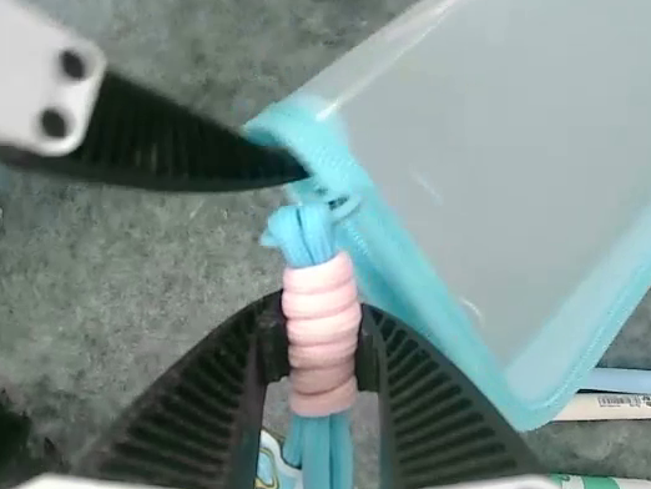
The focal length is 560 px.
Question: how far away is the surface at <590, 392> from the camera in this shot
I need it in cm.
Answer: ~26.7 cm

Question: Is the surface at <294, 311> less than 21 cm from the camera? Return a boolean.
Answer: true

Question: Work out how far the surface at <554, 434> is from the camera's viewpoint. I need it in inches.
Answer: ~10.7 in

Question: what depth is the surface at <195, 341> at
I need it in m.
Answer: ~0.259 m

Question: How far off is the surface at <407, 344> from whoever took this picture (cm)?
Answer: ~11.2 cm

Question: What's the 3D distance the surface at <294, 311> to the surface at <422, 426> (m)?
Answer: ~0.035 m

